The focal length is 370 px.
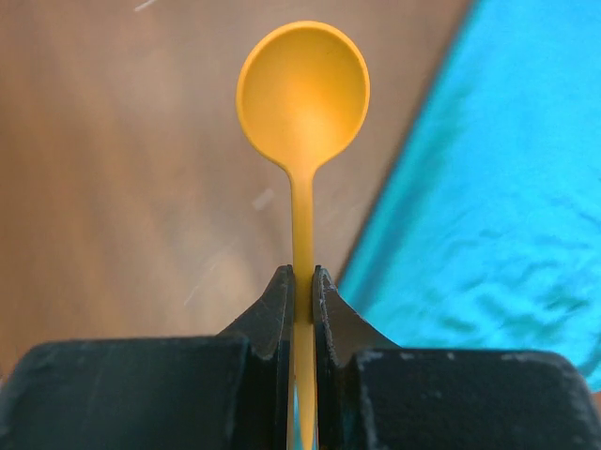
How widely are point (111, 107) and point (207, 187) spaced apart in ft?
0.274

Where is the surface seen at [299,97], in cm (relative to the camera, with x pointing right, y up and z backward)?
(-0.3, 4.2, -11.7)

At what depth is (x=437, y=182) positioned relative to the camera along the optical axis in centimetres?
26.4

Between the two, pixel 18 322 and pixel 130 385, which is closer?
pixel 130 385

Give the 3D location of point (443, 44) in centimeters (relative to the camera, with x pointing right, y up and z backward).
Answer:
(9.4, 13.0, -25.4)

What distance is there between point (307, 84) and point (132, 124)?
182mm

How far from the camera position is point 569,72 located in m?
0.259

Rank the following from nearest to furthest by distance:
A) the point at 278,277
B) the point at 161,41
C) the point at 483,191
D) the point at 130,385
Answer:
the point at 130,385
the point at 278,277
the point at 161,41
the point at 483,191

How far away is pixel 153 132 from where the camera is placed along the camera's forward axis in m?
0.252

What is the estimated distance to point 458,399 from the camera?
0.031 metres

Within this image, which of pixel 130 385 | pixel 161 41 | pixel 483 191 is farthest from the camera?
pixel 483 191

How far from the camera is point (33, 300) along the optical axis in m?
0.262

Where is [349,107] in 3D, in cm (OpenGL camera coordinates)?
(1.3, 4.0, -11.9)

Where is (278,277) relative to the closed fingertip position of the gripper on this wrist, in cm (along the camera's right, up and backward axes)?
(-0.9, 0.1, 1.8)

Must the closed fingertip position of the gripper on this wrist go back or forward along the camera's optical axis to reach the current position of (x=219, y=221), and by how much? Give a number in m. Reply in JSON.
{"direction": "forward", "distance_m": 0.113}

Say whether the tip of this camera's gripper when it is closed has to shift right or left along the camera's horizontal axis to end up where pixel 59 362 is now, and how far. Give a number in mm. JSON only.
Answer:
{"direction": "left", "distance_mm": 21}

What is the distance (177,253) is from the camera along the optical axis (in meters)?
0.263

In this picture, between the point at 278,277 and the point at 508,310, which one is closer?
the point at 278,277

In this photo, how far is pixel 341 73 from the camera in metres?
0.113

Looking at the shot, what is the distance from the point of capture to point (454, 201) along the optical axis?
10.52 inches

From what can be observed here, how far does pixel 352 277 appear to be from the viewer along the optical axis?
10.57 inches

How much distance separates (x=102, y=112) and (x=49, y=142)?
0.139 ft

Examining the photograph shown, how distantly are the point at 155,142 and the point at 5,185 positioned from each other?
4.25 inches

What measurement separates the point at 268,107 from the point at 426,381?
10.0cm

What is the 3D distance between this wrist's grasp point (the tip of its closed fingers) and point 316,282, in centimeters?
2.6

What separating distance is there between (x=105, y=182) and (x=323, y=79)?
0.662ft
